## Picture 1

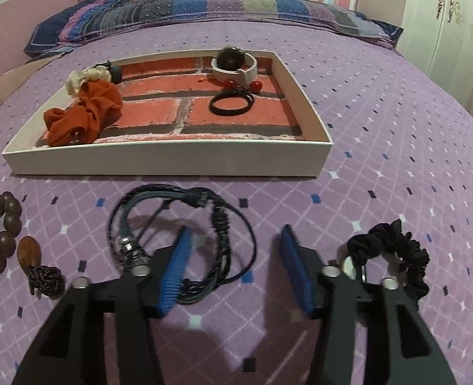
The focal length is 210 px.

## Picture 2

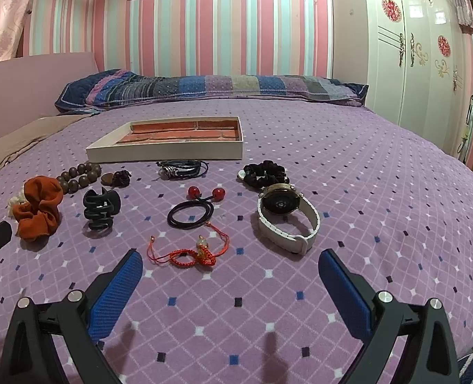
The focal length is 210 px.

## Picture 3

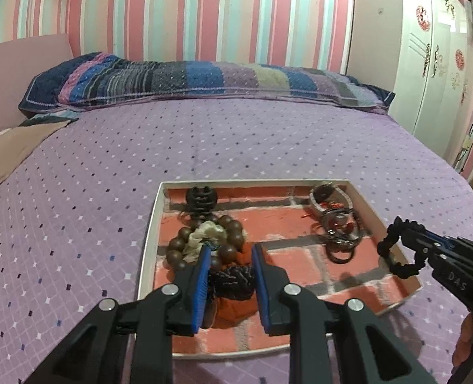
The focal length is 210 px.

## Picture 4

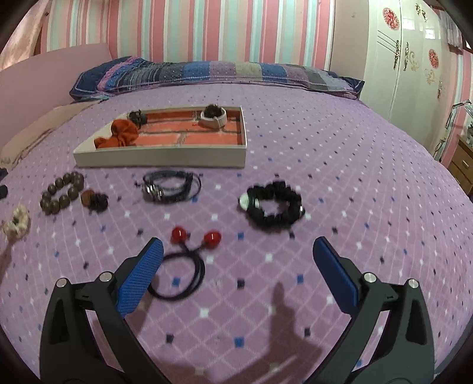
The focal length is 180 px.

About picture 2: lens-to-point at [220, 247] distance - 7.9 inches
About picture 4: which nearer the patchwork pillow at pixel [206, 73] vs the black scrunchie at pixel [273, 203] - the black scrunchie
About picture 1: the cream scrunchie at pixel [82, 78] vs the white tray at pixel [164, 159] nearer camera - the white tray
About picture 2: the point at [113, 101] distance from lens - 44.1 inches
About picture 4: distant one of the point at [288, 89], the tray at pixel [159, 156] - the point at [288, 89]
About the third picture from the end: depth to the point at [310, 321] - 5.5 inches
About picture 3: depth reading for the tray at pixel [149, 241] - 8.7 inches
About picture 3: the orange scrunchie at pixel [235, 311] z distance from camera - 6.3 inches
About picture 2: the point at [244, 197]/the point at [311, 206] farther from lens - the point at [244, 197]
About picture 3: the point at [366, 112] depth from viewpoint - 41.7 inches
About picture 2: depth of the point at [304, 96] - 48.0 inches
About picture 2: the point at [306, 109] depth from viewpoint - 36.7 inches
